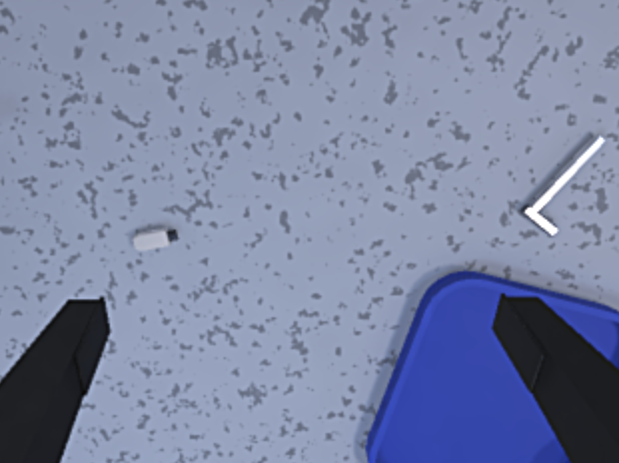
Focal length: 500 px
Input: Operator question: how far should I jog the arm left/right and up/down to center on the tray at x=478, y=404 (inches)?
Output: Right 6.8 inches, down 10.5 inches
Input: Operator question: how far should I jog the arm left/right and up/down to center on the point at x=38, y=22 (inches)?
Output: Left 6.4 inches, up 1.1 inches
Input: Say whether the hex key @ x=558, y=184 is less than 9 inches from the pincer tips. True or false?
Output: False
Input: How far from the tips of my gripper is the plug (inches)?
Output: 10.8 inches
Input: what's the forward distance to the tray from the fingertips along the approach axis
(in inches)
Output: 7.7 inches
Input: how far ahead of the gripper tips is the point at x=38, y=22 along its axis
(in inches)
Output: 10.6 inches
